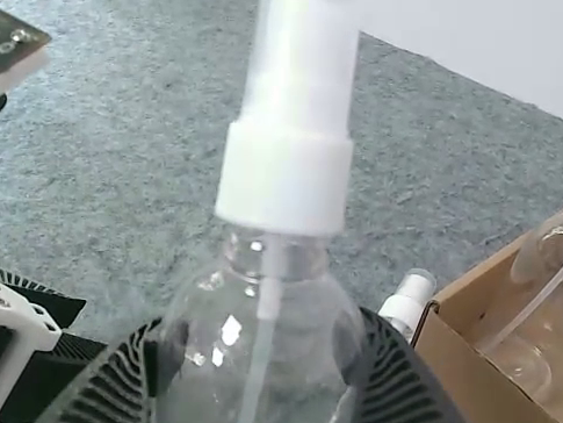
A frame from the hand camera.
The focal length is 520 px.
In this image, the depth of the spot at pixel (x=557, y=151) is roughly 47.9 centimetres.
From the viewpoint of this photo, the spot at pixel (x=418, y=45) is 63.4 centimetres away.
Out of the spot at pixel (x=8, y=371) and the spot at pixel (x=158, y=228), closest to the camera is the spot at pixel (x=8, y=371).
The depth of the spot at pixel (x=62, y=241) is 36.0 centimetres.
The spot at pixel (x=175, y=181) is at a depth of 41.1 centimetres.
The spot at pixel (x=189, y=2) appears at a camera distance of 66.2 centimetres.
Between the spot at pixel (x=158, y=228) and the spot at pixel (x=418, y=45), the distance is 41.9 centimetres.
